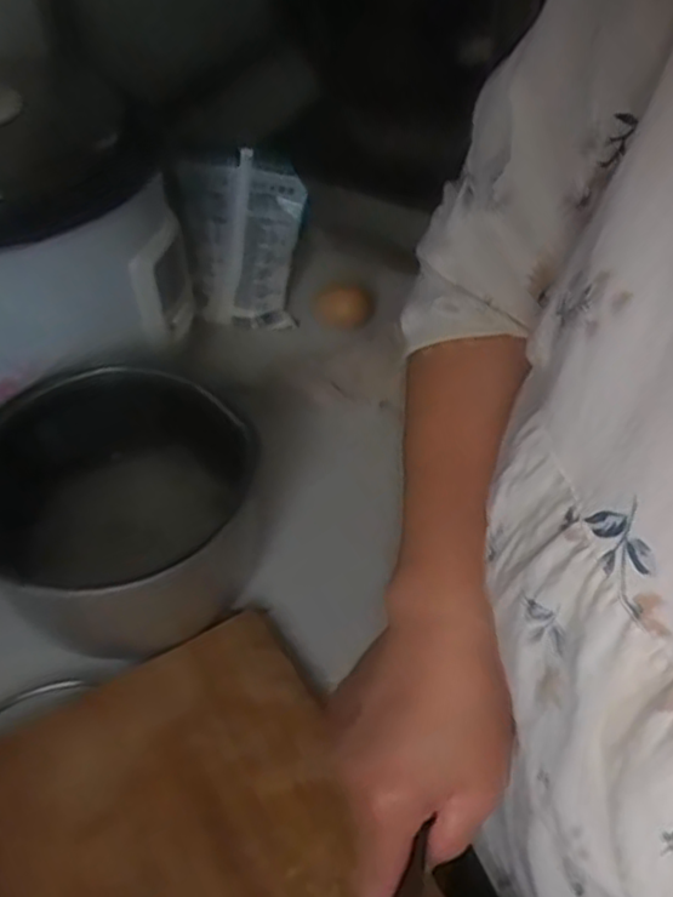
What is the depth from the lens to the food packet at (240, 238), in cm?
70.3
